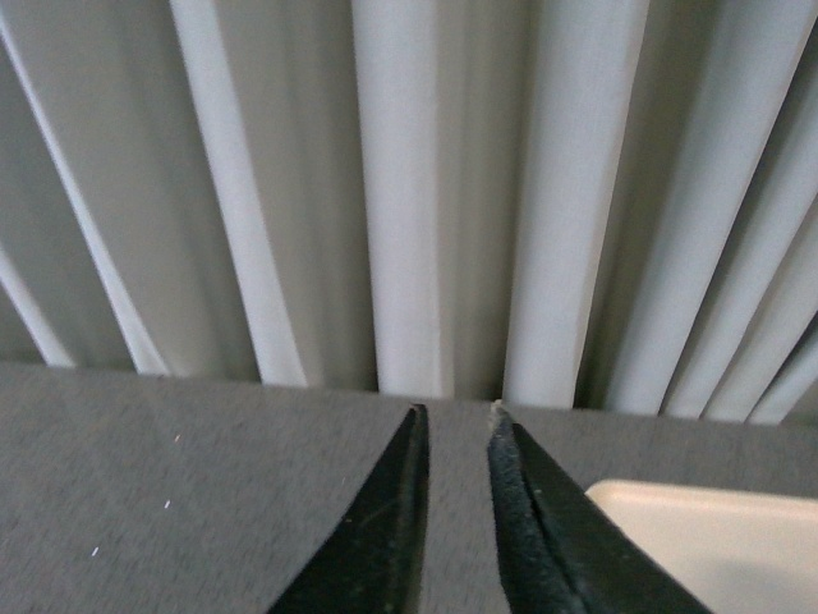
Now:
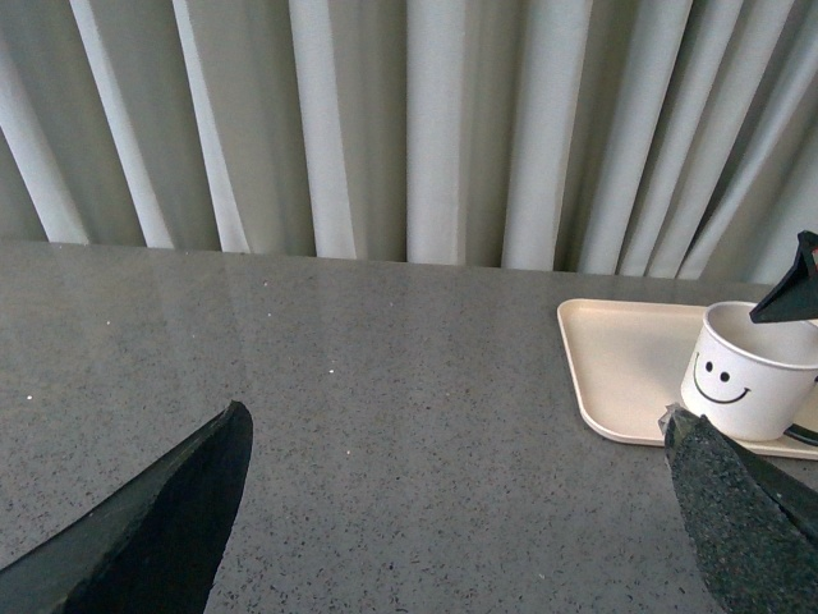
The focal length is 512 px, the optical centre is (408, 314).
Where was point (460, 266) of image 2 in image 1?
[447, 401]
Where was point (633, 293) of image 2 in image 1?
[687, 452]
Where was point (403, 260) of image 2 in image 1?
[372, 388]
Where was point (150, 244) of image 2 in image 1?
[49, 360]
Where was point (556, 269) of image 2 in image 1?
[578, 400]
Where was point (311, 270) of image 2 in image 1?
[244, 410]
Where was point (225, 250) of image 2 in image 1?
[140, 371]
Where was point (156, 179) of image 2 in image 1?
[41, 289]
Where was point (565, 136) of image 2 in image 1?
[592, 245]
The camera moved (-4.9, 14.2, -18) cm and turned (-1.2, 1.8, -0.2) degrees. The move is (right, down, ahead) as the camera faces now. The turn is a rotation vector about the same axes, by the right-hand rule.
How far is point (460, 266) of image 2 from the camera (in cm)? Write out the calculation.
In image 1: (447, 401)
Lens distortion: small
Without the rotation = (447, 401) rotated by (1.2, -1.8, 0.2) degrees = (430, 390)
Disparity in y = 390 - 266 = 124 px
Pixels from centre = 390 - 314 = 76 px
Depth = (focal length × move down - pixels from centre × move ahead) / disparity = (512 × 14.2 - 76 × (-18)) / 124 = (7270.4 - (-1368)) / 124 = 8638.4 / 124 = 69.7 cm
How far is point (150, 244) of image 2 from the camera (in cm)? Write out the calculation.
In image 1: (49, 360)
Lens distortion: small
Without the rotation = (49, 360) rotated by (1.2, -1.8, 0.2) degrees = (25, 349)
Disparity in x = 25 - 150 = -125 px
Pixels from centre = 25 - 408 = -383 px
Depth = (focal length × move right - pixels from centre × move ahead) / disparity = (512 × (-4.9) - (-383) × (-18)) / (-125) = (-2508.8 - 6894) / (-125) = -9402.8 / (-125) = 75.2 cm
